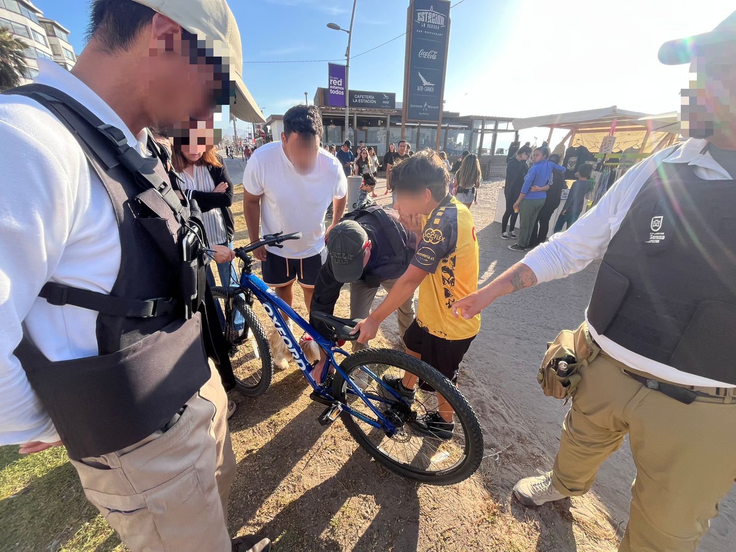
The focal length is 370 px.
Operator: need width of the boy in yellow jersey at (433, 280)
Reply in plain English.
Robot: 0.4 meters wide.
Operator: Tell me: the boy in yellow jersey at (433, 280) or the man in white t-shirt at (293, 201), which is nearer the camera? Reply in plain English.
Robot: Should be the boy in yellow jersey.
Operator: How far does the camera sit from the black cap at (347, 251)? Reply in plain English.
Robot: The depth is 1.6 meters.
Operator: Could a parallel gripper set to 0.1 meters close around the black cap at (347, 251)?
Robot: No.
